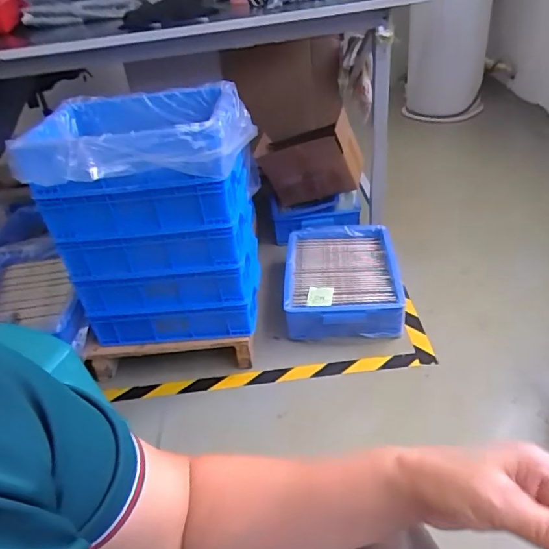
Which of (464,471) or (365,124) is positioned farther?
(365,124)

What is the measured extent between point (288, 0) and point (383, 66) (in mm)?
349

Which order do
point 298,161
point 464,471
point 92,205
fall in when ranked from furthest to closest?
point 298,161 → point 92,205 → point 464,471

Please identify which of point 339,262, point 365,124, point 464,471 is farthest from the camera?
point 365,124

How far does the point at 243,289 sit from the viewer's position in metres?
1.122

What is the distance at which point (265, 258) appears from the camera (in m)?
1.687

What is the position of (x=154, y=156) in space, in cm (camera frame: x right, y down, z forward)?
(-22.8, -22.5, 91.4)

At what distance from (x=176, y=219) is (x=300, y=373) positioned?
1.638 feet

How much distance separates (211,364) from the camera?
4.190ft

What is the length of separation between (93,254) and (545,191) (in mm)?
1963

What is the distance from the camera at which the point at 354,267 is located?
1456 millimetres

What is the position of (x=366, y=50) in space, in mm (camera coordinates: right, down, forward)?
(341, -824, 1771)

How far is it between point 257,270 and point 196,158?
0.450m

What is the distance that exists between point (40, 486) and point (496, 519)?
0.868 feet

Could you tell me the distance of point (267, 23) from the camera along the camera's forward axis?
4.051 feet

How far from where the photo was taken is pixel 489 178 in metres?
2.293

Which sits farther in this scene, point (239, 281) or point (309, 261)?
point (309, 261)

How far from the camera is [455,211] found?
7.341ft

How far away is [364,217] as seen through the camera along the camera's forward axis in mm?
1786

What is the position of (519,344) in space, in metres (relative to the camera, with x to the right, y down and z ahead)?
(0.626, 0.178, 1.228)

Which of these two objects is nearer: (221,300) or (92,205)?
(92,205)

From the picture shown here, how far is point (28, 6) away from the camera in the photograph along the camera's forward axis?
1.700 metres

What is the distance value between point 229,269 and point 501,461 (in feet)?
2.718
